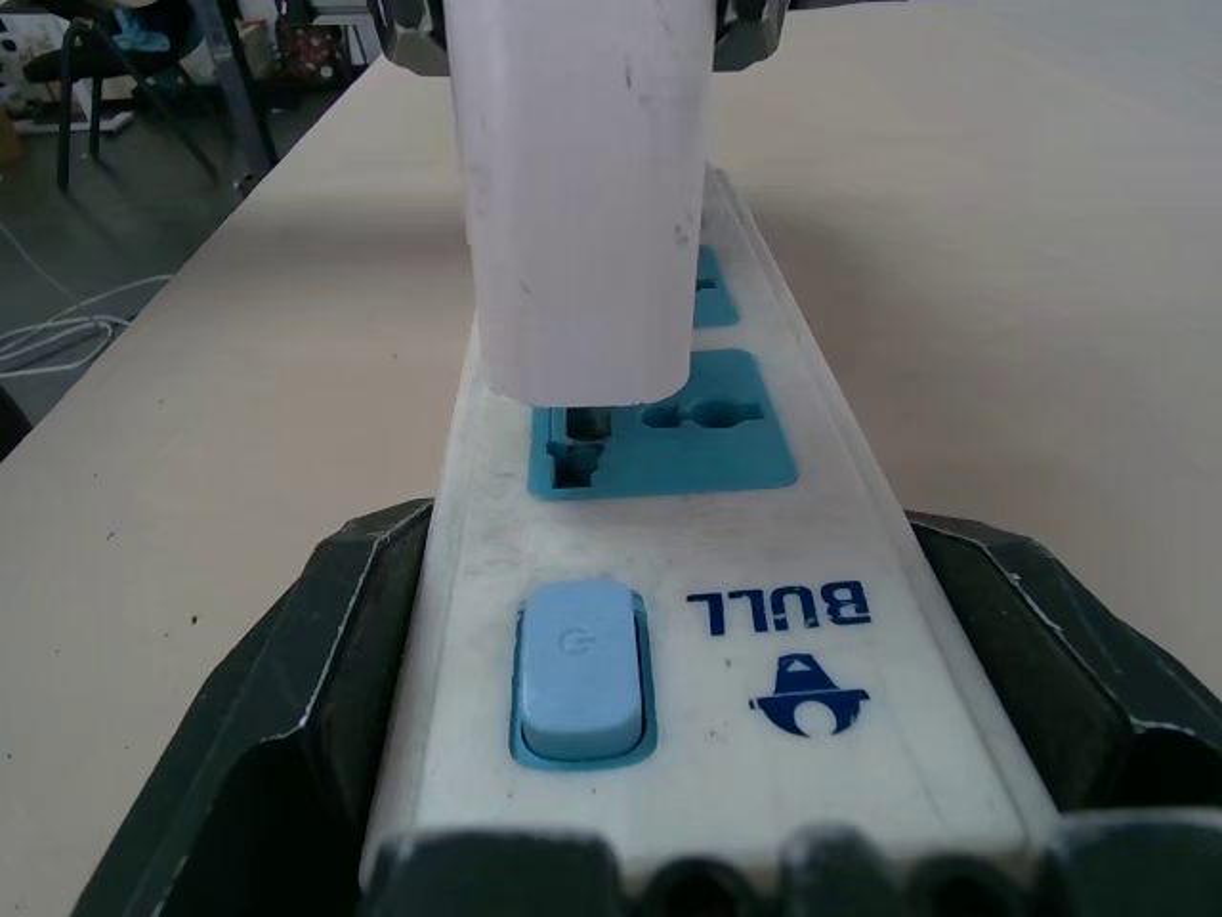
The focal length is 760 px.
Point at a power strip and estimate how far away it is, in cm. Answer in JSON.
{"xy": [795, 593], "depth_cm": 7.6}
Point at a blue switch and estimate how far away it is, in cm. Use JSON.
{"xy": [579, 698], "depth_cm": 6.7}
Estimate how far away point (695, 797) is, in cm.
6.3
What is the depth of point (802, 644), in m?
0.072
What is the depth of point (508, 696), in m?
0.070
